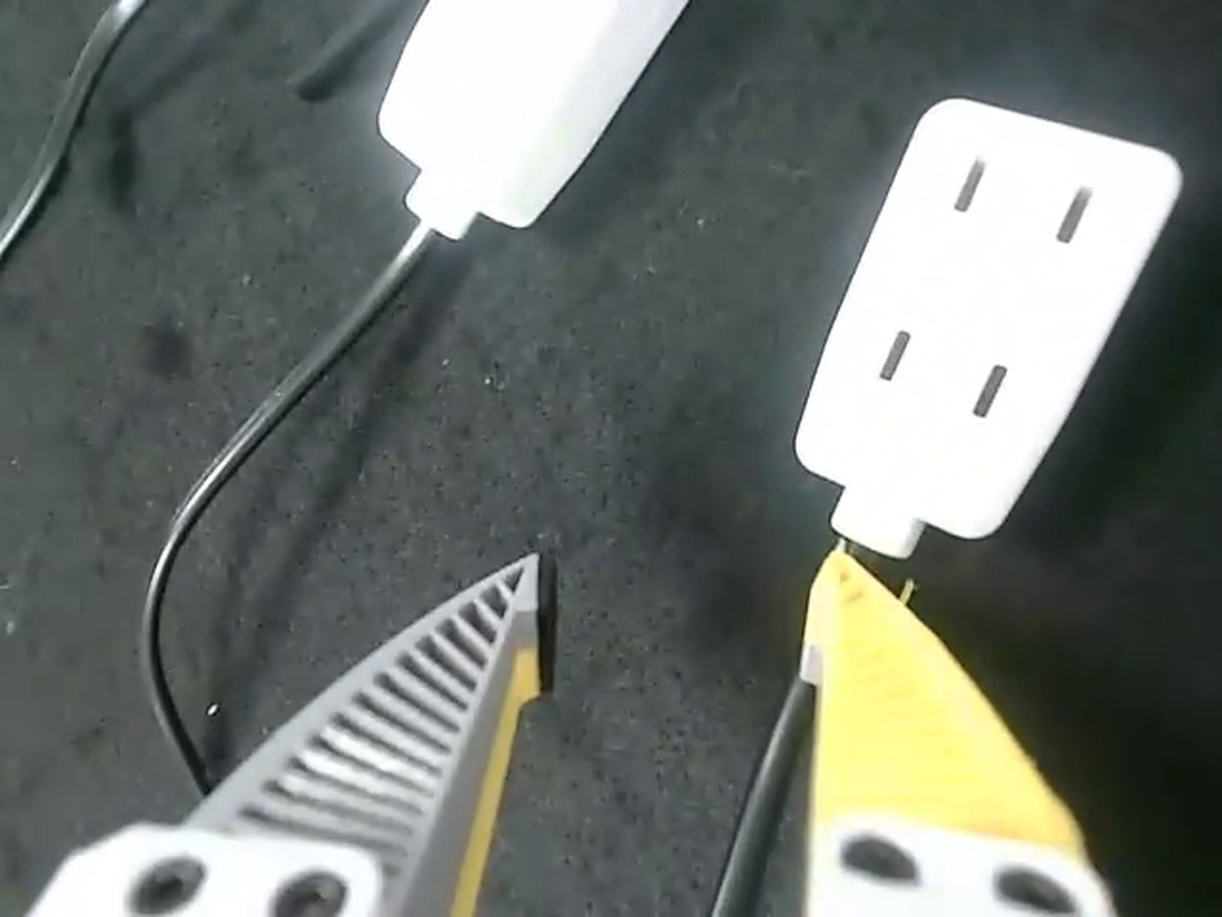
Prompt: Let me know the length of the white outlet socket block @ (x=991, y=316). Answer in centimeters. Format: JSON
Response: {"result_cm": 5.7}

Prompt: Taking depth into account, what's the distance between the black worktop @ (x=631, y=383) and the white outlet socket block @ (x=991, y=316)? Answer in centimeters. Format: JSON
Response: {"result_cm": 5.7}

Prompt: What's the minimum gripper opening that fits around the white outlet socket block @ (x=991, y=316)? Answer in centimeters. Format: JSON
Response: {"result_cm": 3.0}

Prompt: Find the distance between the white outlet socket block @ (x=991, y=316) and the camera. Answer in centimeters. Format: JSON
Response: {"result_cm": 10.5}

